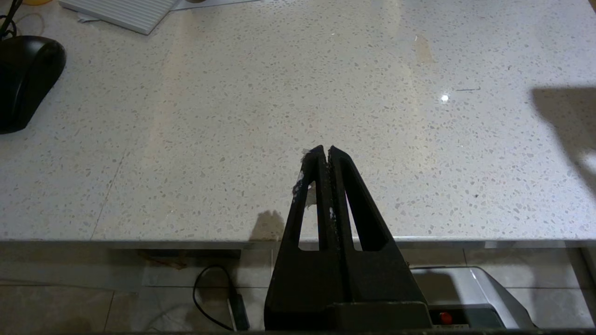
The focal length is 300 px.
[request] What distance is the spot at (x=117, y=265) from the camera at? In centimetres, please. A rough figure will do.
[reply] approx. 94 centimetres
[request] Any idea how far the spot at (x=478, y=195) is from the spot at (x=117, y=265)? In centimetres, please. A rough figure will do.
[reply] approx. 102 centimetres
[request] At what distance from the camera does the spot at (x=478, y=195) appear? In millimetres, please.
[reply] approx. 270 millimetres
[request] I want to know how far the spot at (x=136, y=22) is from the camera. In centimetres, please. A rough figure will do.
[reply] approx. 36 centimetres
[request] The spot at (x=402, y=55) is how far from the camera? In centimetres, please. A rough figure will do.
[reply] approx. 34 centimetres
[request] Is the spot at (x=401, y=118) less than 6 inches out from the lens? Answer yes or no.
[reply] no
